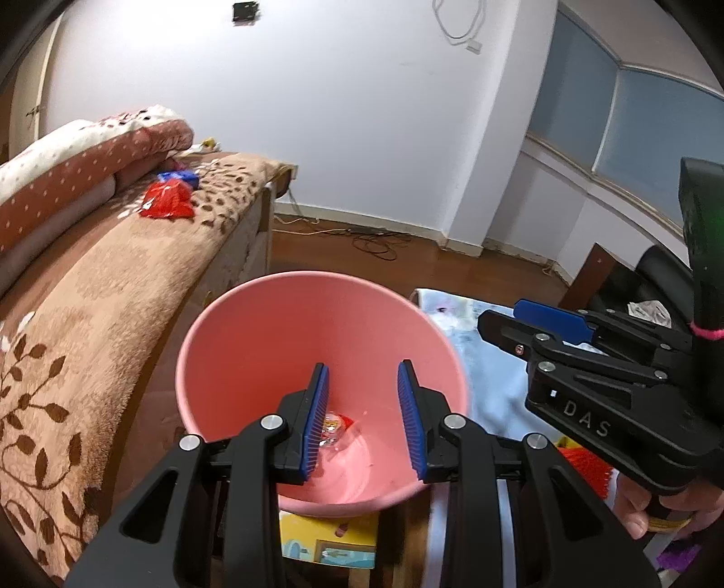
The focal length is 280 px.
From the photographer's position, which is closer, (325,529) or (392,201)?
(325,529)

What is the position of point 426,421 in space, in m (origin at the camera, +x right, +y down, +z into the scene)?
(0.021, 0.040, 0.083)

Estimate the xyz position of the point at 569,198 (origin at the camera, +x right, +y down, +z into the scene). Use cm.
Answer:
(172.3, -83.2, 173.4)

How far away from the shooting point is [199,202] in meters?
0.404

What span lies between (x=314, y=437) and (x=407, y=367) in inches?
2.00

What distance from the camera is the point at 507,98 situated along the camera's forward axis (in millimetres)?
1133

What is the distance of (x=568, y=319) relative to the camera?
13.4 cm

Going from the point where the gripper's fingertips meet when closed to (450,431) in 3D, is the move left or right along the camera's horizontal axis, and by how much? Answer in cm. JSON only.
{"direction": "right", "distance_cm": 2.7}

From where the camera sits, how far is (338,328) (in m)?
0.304

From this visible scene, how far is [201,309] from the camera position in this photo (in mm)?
353

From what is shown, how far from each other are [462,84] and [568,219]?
58.55 inches

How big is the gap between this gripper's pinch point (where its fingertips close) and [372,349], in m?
0.176

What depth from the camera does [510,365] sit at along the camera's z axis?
0.291m

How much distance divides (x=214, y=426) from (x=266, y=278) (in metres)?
0.143

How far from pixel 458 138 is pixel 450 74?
41.3cm

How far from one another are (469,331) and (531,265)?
2178 mm

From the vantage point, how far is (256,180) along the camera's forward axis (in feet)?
1.964

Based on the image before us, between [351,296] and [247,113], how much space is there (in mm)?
1546

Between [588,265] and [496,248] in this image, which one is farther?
[496,248]

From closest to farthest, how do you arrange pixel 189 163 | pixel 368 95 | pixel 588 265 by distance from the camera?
pixel 189 163 < pixel 588 265 < pixel 368 95

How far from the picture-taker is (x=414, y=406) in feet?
0.298

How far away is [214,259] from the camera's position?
390mm

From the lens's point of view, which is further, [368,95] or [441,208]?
[441,208]

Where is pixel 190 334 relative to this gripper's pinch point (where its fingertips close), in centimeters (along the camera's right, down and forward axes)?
(-13.2, -0.7, 5.2)

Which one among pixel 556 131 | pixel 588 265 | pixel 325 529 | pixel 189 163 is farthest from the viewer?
pixel 556 131

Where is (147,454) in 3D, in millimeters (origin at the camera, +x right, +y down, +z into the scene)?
(-219, 158, 184)

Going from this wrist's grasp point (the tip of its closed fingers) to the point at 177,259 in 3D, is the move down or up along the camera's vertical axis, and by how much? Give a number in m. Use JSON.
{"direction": "up", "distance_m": 0.083}
